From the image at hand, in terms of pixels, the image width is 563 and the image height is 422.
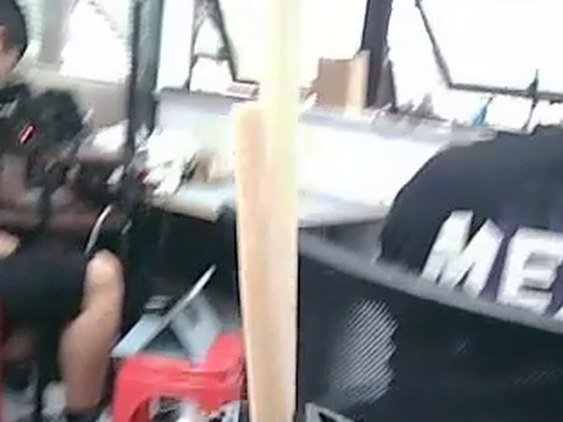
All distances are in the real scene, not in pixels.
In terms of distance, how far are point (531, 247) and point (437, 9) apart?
4.187 ft

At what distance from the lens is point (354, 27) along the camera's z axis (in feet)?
8.584

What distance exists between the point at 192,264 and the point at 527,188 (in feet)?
4.413

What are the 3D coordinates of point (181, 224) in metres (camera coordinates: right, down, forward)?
(-0.239, 0.033, 1.981)

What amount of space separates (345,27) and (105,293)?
1.274 meters

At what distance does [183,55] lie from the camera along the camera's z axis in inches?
113.73

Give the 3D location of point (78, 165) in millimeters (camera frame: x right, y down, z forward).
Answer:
(-499, -111, 2070)

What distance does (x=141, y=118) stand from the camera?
228.0 cm

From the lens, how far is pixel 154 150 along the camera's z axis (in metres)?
2.091

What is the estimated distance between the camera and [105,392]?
5.929 feet

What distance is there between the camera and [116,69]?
10.125 feet

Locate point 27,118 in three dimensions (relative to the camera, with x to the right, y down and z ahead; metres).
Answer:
(-0.597, -0.216, 2.003)

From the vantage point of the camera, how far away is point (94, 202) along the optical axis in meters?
2.066

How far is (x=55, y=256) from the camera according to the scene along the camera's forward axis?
179.7cm

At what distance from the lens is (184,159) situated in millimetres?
2123
